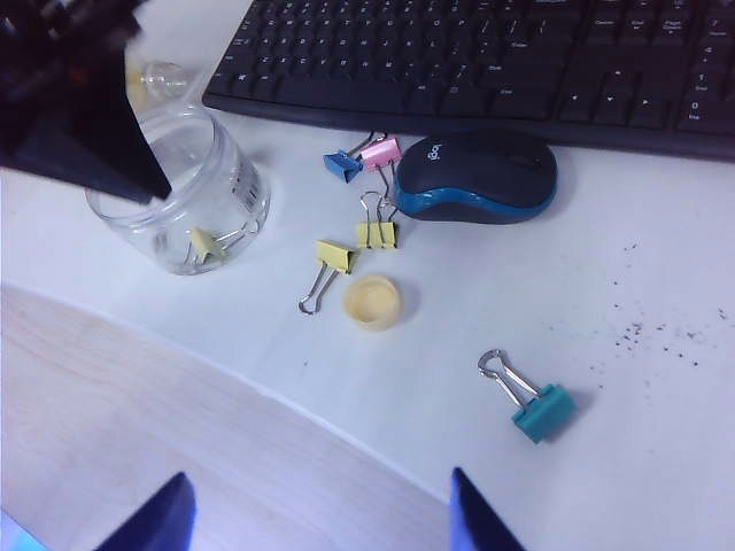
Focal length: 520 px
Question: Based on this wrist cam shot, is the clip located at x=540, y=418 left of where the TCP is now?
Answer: no

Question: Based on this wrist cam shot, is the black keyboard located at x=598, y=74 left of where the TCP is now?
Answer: no

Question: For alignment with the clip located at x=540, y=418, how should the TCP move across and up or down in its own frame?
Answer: right by 8.3cm and down by 10.0cm

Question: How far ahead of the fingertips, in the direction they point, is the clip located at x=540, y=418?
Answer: approximately 10.9cm

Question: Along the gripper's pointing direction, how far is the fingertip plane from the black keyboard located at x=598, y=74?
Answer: approximately 27.3cm

